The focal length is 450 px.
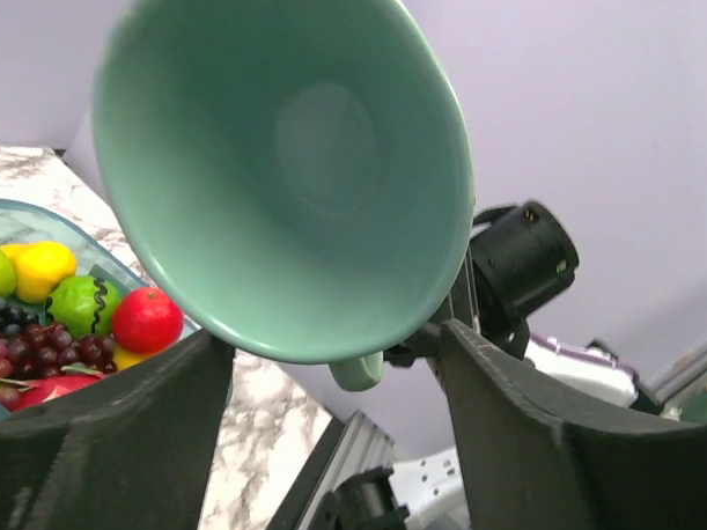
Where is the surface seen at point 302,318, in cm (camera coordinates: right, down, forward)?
(-1.4, 1.5, 12.3)

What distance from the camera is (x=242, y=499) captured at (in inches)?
21.39

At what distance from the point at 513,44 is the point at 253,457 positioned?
0.67 metres

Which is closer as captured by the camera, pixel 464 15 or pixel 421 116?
pixel 421 116

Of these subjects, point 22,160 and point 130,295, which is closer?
point 130,295

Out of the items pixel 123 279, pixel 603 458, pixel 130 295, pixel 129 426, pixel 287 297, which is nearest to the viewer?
pixel 603 458

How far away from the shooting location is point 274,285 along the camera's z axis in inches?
5.07

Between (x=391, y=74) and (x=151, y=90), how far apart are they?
58 mm

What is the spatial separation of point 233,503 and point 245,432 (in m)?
0.11

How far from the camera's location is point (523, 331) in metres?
0.33

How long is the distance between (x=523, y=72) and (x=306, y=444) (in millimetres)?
633

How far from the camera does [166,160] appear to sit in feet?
0.38

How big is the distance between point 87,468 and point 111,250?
747 mm

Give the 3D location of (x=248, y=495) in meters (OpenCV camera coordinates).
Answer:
(-0.130, 0.286, 0.553)

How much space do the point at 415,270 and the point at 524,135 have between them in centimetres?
61.8

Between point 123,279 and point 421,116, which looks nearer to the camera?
point 421,116

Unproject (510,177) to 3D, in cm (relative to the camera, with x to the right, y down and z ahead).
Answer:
(23.4, -12.9, 67.2)

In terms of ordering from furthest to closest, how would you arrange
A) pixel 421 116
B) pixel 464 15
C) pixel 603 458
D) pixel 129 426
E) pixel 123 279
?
pixel 464 15 > pixel 123 279 > pixel 421 116 > pixel 129 426 > pixel 603 458

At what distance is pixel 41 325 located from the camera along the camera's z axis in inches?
19.15

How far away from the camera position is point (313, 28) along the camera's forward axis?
0.345ft

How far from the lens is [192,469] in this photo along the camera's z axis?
4.42 inches

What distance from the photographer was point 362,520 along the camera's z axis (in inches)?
18.63

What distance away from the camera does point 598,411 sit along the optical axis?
7.4 cm
